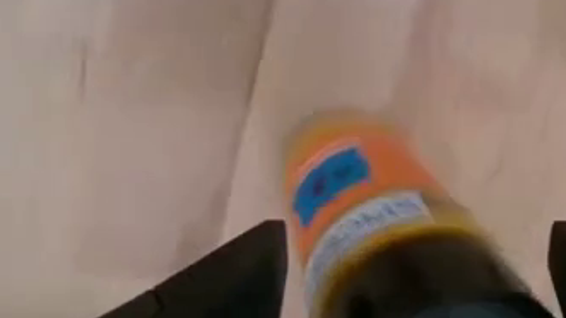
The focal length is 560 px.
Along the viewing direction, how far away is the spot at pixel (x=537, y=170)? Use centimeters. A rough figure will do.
Maybe 21 centimeters.
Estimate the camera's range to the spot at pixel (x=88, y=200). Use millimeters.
About 194 millimeters from the camera.
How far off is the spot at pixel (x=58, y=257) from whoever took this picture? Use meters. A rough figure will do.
0.20 meters or so.
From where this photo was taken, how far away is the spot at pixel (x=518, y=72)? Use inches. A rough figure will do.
The camera is 8 inches from the spot at pixel (x=518, y=72).
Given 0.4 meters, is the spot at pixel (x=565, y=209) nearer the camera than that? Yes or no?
yes
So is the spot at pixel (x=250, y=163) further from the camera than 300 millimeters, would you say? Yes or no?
no
